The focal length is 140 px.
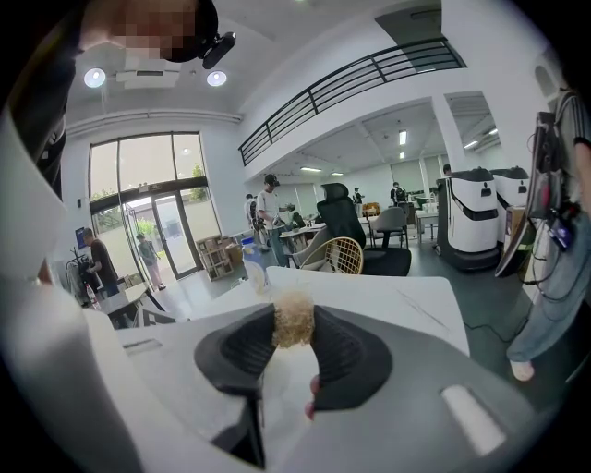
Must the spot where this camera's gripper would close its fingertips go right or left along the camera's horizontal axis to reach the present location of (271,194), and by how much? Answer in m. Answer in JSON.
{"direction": "left", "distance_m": 0.399}

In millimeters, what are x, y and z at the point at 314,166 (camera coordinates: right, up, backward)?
(672, 2628, -4909)

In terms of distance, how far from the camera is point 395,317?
0.23m

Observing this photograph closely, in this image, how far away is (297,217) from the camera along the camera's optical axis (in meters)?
5.99

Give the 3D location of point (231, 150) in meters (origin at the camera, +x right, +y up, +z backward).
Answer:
(-2.218, 2.931, -4.033)

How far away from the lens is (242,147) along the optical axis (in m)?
4.12

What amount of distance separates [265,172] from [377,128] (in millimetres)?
3388

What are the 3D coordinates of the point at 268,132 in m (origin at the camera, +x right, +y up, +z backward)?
(-0.796, 2.912, -3.334)

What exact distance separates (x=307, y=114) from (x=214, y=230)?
407.2cm

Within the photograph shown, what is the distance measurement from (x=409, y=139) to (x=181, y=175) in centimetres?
688.2

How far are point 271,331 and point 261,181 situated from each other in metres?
5.38

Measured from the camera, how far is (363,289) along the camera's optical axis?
0.35 m

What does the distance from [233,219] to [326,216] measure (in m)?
3.80

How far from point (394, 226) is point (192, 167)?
5.19 m

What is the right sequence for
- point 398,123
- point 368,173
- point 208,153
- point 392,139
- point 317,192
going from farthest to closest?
point 317,192 → point 368,173 → point 208,153 → point 392,139 → point 398,123

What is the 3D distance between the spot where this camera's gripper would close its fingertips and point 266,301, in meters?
0.35

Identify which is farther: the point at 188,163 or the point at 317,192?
the point at 317,192

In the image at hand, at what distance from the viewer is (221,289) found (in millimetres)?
2228

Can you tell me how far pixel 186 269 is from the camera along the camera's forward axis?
326.8 cm

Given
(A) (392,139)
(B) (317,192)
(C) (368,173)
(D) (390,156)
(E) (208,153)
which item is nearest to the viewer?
(A) (392,139)

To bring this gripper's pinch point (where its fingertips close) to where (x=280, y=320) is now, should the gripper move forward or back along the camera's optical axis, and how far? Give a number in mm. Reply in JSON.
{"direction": "back", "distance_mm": 19}

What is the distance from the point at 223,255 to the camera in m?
2.88

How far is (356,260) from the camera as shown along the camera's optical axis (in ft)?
2.54

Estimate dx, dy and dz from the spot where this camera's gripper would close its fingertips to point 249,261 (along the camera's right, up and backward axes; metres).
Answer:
(-0.144, -0.030, -0.326)

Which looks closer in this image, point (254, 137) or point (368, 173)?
point (254, 137)

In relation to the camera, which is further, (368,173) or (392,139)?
(368,173)

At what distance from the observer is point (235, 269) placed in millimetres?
3114
